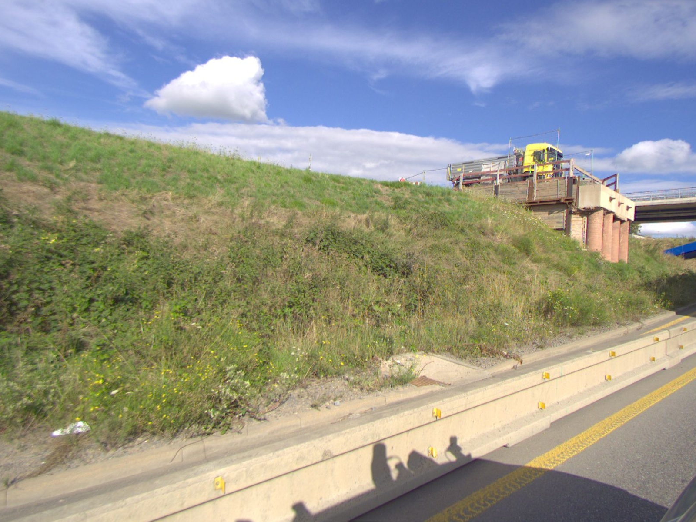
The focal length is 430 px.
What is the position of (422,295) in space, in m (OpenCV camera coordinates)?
(1.70, 0.75, 9.79)

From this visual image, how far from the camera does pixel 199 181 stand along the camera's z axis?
605 inches

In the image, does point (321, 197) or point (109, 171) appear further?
point (321, 197)

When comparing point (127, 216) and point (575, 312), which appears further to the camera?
point (127, 216)

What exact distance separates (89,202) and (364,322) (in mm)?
8694

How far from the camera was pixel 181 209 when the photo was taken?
41.5 feet

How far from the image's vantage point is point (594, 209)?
948 inches

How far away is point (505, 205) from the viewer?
83.4 feet

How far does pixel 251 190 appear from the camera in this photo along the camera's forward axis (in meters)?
16.4

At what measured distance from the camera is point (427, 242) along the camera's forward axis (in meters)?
15.8

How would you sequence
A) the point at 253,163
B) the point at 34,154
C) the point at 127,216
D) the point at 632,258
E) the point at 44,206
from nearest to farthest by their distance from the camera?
the point at 44,206
the point at 127,216
the point at 34,154
the point at 253,163
the point at 632,258

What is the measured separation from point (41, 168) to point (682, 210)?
54.9 metres

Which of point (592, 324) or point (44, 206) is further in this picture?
point (44, 206)

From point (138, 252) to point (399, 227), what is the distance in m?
10.7

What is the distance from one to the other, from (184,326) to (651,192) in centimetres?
5308

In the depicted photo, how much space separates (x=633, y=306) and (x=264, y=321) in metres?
10.1

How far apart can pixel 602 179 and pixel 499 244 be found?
1580cm

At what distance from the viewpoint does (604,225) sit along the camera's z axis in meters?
24.0

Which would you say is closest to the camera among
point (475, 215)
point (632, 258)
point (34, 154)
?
point (34, 154)

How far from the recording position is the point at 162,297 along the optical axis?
21.2 ft

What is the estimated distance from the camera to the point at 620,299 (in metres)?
11.1

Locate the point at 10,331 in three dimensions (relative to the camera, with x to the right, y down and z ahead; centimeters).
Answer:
(-432, 87, 577)

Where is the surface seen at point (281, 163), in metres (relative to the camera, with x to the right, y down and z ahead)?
(-3.29, -4.65, 21.57)
